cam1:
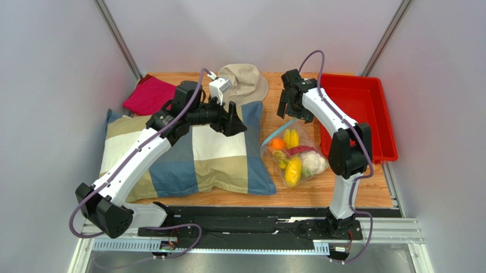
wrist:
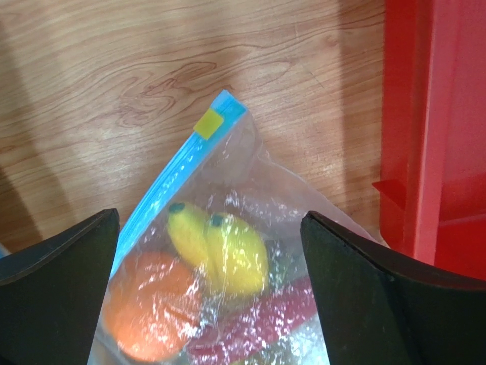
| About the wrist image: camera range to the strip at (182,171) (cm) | 17.3 |
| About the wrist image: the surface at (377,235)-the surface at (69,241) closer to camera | surface at (69,241) |
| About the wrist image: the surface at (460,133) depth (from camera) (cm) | 26.8 |
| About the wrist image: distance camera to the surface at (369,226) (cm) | 29.9 |
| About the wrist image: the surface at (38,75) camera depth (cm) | 20.9 |
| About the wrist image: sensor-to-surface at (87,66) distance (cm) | 21.2 |
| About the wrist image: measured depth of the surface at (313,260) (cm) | 13.7 |
